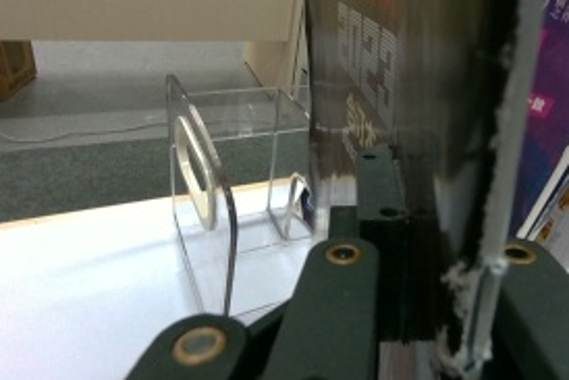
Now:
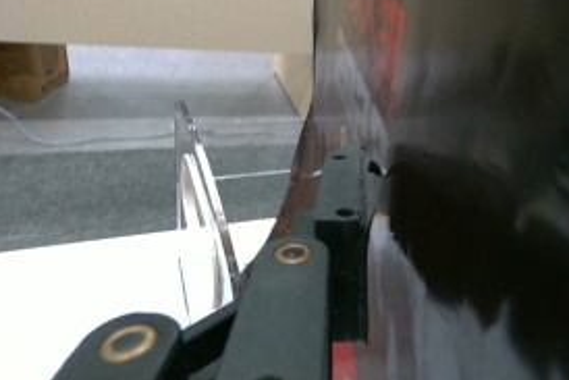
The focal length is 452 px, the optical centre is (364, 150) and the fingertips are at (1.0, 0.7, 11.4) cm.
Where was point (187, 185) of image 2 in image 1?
[184, 147]
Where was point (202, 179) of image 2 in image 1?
[200, 139]
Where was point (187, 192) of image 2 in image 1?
[184, 154]
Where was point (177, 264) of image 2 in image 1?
[176, 231]
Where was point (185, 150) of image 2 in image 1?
[179, 113]
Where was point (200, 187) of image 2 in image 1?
[198, 148]
